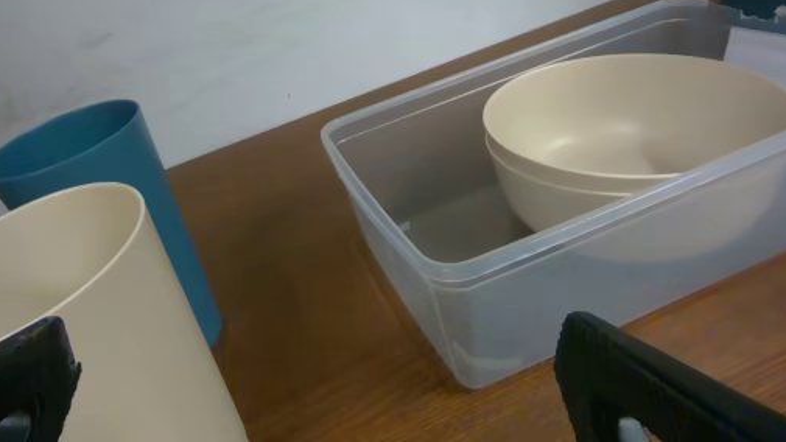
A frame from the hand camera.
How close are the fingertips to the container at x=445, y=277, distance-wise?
5.7 in.
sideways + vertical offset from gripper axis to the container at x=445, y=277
2.2 in to the right, 2.9 in down.
